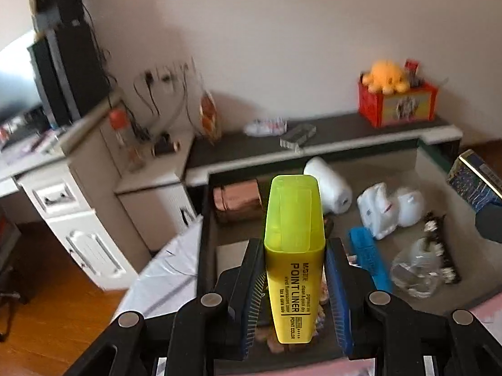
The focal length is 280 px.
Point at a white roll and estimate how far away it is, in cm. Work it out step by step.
Position in the image: (337, 196)
Edge pixels: (315, 157), (343, 213)
Span in the image = √((343 - 315)² + (213 - 157)²) = 63 px
True span ≈ 6.9 cm
Depth = focal length · true span / span in the image = 280 · 6.9 / 63 = 30.7 cm
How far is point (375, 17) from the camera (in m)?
1.066
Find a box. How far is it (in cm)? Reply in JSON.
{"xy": [415, 105], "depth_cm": 110.3}
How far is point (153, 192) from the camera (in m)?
0.936
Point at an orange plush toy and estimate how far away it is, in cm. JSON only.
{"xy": [387, 78], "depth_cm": 104.1}
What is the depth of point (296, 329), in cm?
12.8
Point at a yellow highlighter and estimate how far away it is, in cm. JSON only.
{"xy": [294, 241], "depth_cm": 10.8}
